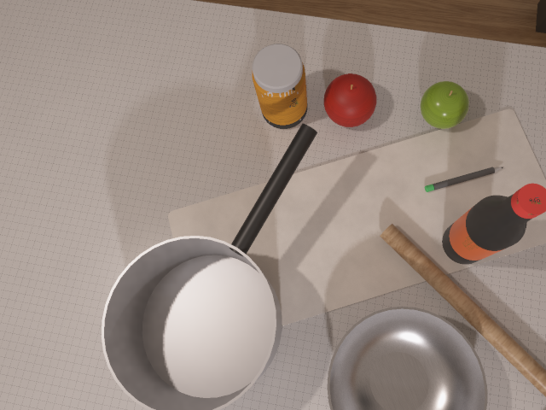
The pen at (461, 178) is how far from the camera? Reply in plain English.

It's roughly 66.7 centimeters from the lens.

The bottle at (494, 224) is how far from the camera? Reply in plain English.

It's roughly 49.1 centimeters from the lens.

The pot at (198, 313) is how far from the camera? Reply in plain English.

It's roughly 66.3 centimeters from the lens.

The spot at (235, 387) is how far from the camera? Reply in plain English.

It's roughly 63.4 centimeters from the lens.

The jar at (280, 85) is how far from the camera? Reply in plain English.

It's roughly 60.5 centimeters from the lens.

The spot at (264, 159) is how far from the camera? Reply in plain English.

It's roughly 71.8 centimeters from the lens.

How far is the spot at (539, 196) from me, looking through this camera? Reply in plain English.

Roughly 43.1 centimeters.

